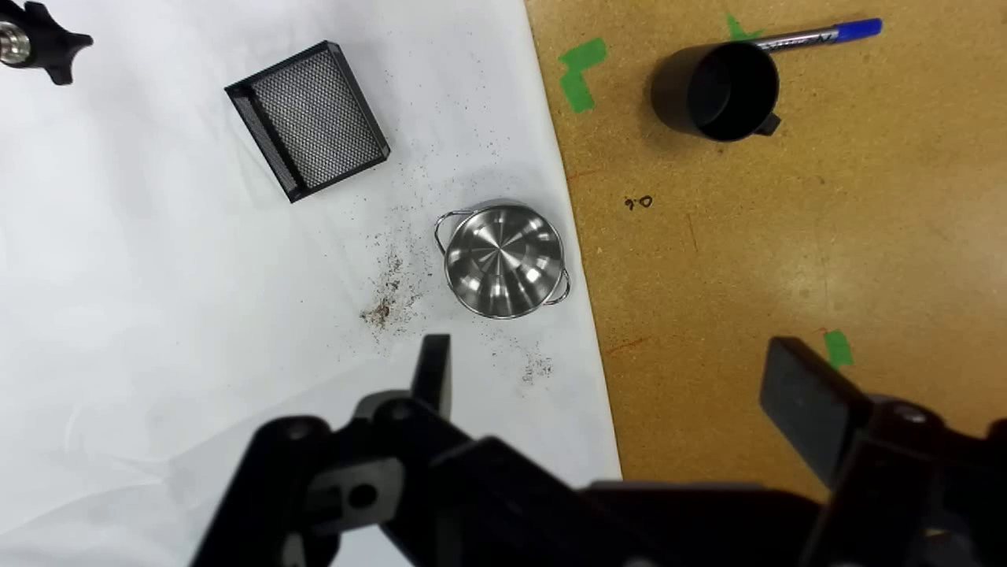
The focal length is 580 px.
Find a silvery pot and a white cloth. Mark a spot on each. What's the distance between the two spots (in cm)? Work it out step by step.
Silvery pot: pixel (503, 261), depth ≈ 61.1 cm
White cloth: pixel (237, 276), depth ≈ 61.6 cm
Difference in the image plane ≈ 28.5 cm
Depth difference = 61.6 − 61.1 = 0.5 cm
Straight-line distance = √(difference in the image plane² + depth difference²) = √(28.5² + 0.5²) = 28.5 cm
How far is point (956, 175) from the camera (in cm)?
66.0
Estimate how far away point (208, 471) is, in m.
0.69
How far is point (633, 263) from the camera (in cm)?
65.8
